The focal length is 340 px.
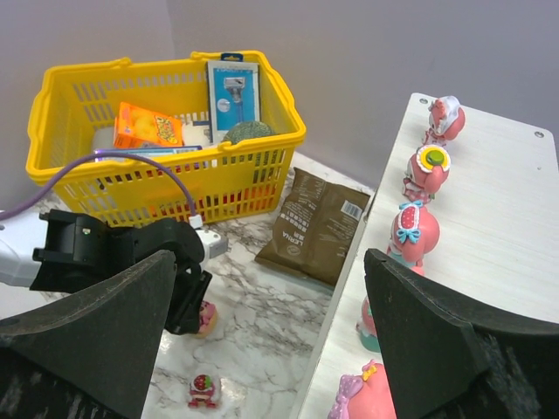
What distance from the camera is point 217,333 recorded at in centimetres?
61.0

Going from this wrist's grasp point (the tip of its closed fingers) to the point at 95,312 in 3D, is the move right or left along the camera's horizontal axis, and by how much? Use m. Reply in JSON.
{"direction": "left", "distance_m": 0.041}

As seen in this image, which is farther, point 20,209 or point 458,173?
point 458,173

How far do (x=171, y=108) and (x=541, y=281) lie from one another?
76.2 centimetres

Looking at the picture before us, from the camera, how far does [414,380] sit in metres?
0.093

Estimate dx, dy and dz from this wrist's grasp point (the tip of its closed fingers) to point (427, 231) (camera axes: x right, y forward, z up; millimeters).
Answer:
(125, 129, 3)

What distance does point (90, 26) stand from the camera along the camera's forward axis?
71.8cm

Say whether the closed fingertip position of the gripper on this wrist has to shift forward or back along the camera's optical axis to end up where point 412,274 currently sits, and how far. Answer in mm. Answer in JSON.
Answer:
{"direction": "back", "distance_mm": 42}

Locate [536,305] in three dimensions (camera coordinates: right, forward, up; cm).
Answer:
(22.5, 29.9, -8.3)

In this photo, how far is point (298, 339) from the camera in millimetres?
614

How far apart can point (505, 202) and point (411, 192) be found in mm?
112

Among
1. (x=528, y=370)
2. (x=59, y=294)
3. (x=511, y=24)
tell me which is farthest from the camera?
(x=59, y=294)

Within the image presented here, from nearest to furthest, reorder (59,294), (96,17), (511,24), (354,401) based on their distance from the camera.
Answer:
(354,401), (511,24), (59,294), (96,17)

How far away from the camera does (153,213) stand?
0.663 m

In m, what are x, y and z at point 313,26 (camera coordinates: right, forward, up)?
(0.064, 0.698, 0.379)

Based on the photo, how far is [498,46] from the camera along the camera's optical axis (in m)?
0.550

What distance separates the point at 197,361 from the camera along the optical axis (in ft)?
1.892

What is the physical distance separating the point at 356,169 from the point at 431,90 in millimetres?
273

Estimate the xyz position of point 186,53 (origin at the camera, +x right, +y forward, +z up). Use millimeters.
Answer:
(-263, 939, 435)

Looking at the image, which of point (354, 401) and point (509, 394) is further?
point (354, 401)

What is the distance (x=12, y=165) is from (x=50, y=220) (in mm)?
511

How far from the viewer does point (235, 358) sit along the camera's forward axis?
58.4 centimetres

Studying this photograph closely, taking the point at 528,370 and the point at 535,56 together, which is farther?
the point at 535,56

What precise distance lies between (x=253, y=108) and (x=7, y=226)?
22.07 inches

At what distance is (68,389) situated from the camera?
7.4 centimetres

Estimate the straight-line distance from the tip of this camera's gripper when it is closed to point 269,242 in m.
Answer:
0.525

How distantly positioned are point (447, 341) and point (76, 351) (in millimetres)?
83
